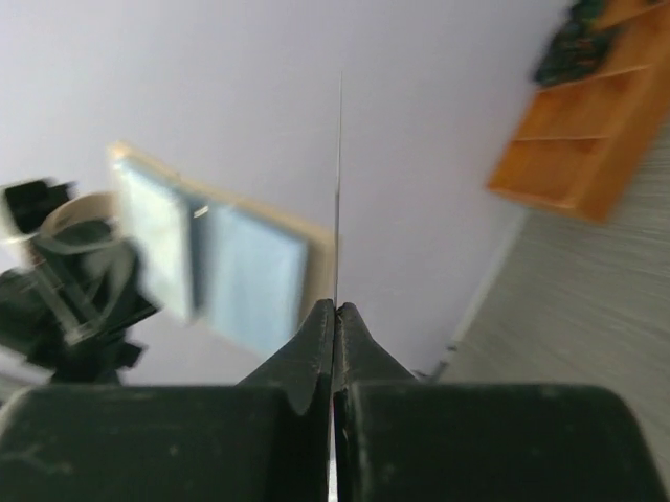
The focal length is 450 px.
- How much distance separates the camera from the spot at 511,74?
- About 732 millimetres.
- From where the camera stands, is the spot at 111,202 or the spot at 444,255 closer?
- The spot at 111,202.
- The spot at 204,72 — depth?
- About 694 millimetres.
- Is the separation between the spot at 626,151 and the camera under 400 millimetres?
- No.
